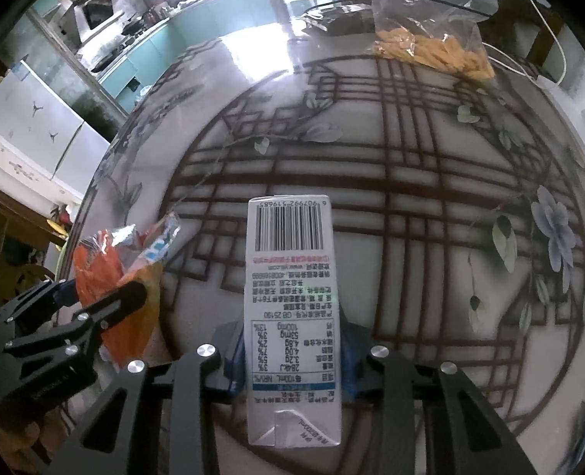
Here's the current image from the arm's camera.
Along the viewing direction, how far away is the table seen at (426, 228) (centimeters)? It's 14 cm away.
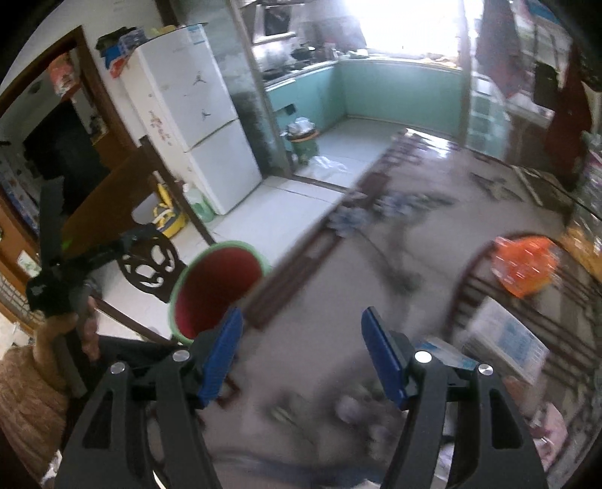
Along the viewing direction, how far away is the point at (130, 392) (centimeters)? It's 5 cm away.
